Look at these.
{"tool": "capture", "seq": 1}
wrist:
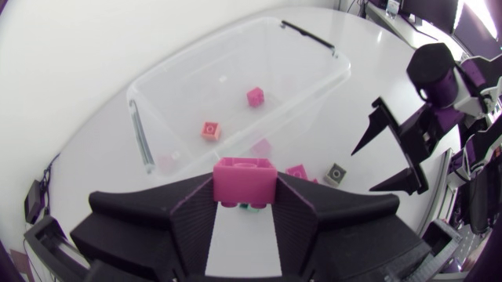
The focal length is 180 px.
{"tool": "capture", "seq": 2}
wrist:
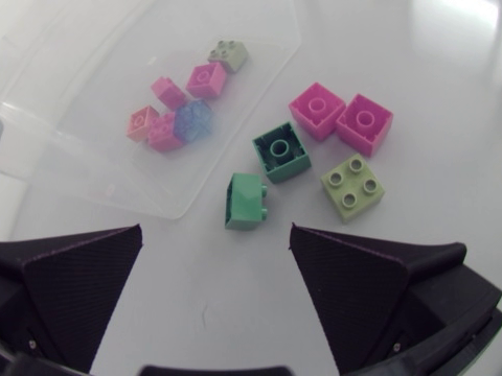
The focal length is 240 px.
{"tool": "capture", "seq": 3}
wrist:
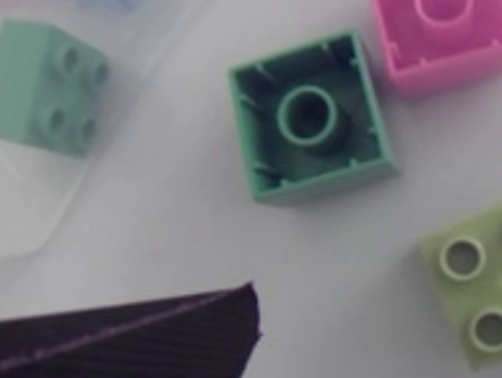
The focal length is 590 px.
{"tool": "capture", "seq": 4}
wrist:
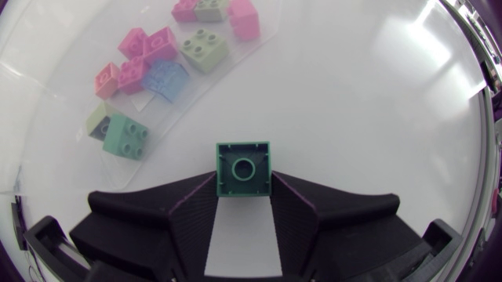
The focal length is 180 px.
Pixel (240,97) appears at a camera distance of 14.1 cm.
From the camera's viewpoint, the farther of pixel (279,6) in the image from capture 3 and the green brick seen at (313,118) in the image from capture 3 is pixel (279,6) in the image from capture 3.
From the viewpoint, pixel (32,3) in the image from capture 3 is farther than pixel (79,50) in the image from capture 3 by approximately 3.7 cm.
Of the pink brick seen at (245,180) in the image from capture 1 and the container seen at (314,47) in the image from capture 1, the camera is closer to the pink brick.
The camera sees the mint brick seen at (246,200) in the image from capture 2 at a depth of 14.6 cm.
